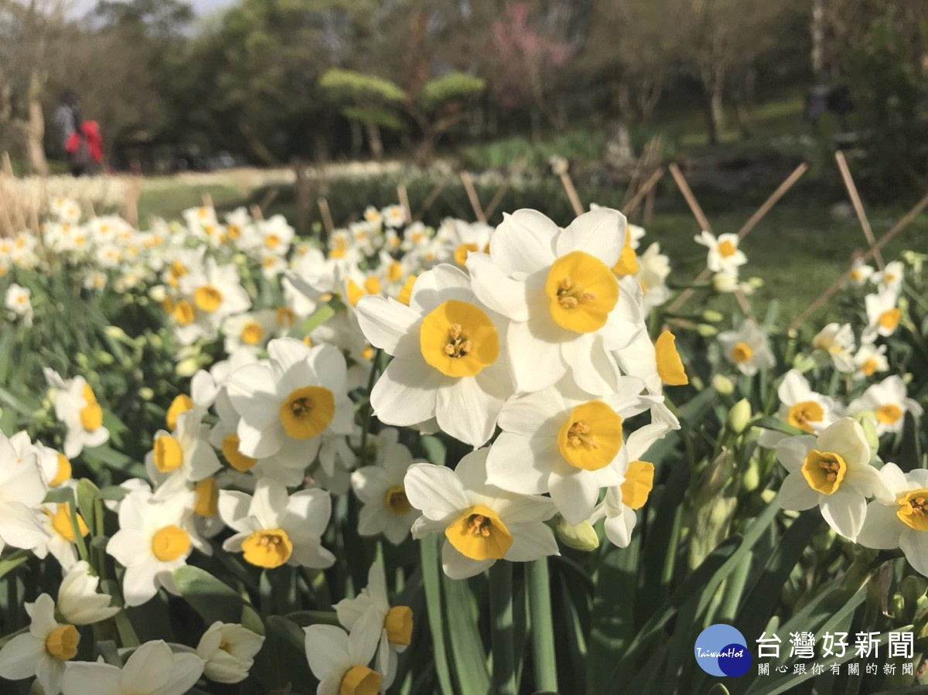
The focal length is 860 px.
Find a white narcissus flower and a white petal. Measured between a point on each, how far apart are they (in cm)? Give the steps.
White narcissus flower: at (557, 298), depth ≈ 18.7 cm
White petal: at (595, 235), depth ≈ 19.5 cm
Offset across the image ≈ 1.7 cm
Depth offset = 19.5 - 18.7 = 0.8 cm
Total distance = √(offset across the image² + depth offset²) = √(1.7² + 0.8²) = 1.9 cm
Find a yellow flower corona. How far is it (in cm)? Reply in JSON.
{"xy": [581, 292], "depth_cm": 18.7}
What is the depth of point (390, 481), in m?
0.251
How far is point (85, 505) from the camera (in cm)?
25.1
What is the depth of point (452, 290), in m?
0.194
